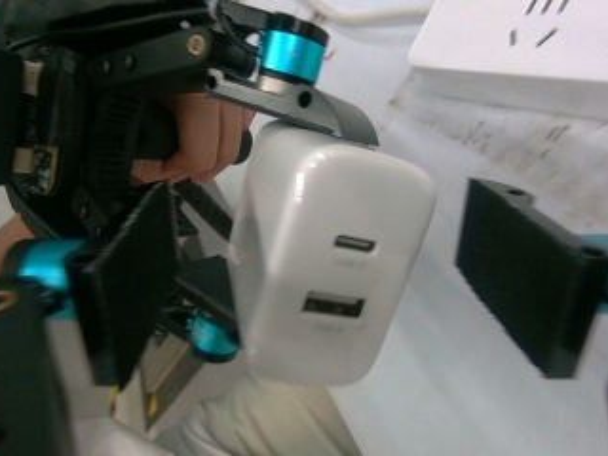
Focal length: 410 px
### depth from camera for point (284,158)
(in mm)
about 81 millimetres

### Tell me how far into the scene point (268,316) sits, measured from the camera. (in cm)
about 7.9 centimetres

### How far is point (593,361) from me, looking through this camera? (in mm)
about 146 millimetres

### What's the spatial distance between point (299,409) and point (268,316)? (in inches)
about 13.0 inches

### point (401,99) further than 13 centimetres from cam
yes

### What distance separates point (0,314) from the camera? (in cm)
about 6.1 centimetres

